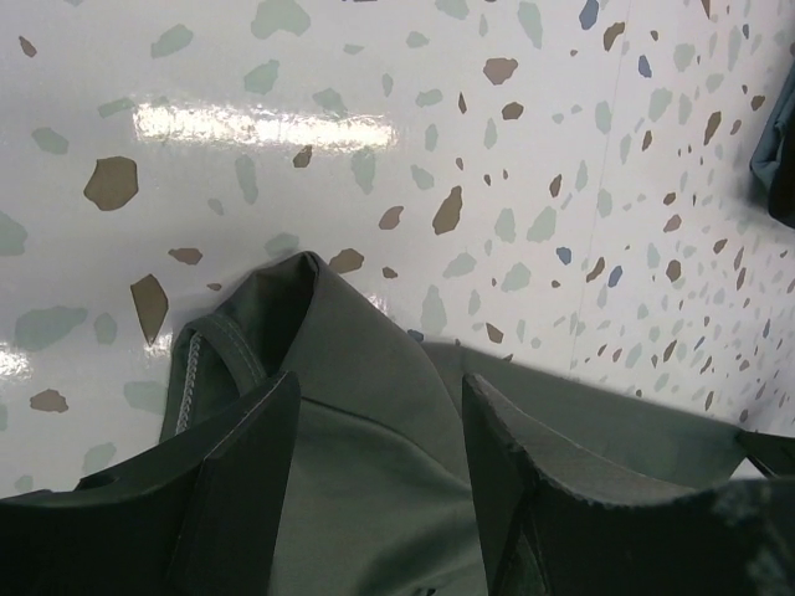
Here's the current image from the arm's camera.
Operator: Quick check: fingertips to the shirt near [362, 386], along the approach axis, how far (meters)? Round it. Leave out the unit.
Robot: 0.03
